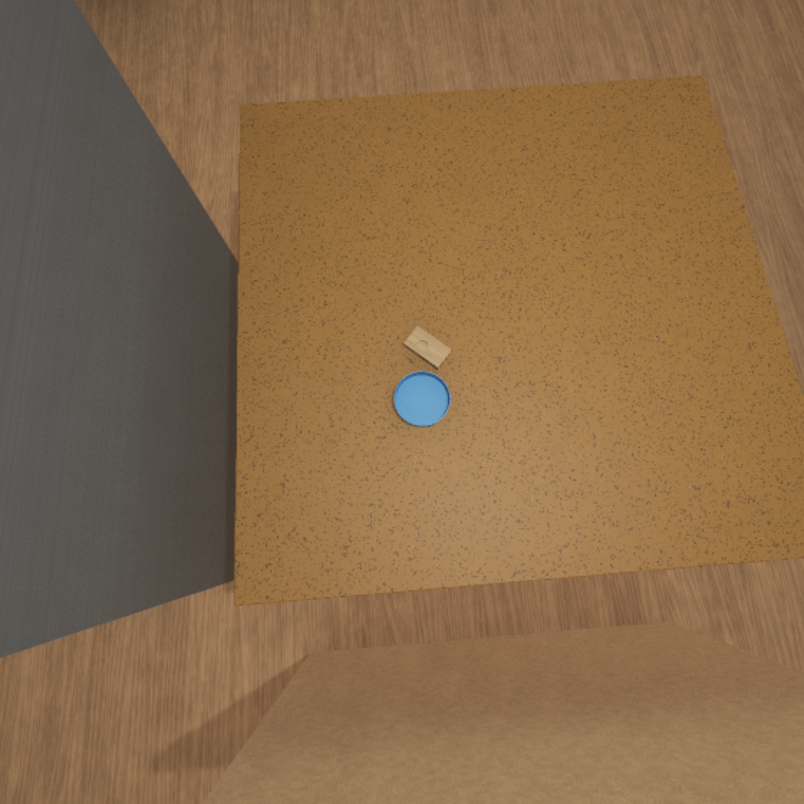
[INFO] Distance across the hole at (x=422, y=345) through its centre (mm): 20
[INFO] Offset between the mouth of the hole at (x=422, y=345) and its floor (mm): 4
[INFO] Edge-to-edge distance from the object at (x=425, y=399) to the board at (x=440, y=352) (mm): 14
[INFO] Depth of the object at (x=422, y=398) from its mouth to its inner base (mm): 14
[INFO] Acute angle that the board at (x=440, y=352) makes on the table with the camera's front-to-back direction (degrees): 53
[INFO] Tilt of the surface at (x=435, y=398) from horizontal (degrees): 0
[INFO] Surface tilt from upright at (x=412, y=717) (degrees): 0
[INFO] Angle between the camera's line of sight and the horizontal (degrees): 75
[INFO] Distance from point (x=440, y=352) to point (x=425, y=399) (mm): 85
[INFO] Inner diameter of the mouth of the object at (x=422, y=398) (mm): 91
